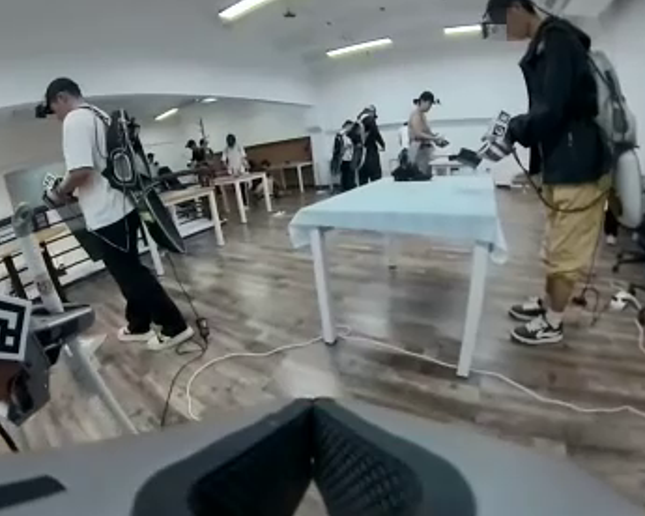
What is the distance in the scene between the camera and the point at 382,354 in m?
1.409

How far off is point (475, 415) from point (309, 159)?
611.5 centimetres

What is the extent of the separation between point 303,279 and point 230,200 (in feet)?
13.252

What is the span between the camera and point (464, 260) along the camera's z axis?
2.358m

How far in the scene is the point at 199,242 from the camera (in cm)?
373.5

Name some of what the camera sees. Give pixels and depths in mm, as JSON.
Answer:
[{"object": "pale blue worktop", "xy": [408, 212], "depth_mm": 1015}]

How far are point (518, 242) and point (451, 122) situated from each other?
3.654 metres

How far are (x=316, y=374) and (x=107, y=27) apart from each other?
439.4 centimetres

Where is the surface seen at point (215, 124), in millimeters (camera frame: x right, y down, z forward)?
(-2392, -3021, 5778)

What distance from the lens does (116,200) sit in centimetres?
121.5

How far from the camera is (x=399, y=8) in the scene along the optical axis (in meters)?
3.708

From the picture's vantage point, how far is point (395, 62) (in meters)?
4.997

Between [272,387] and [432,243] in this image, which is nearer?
[272,387]

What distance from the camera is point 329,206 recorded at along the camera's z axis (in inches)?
49.83

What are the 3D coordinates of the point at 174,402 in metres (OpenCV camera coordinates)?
(-0.711, 0.702, 1.181)

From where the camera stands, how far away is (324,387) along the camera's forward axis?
1238mm

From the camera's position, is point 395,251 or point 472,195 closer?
point 472,195

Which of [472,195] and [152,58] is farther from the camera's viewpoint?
[152,58]
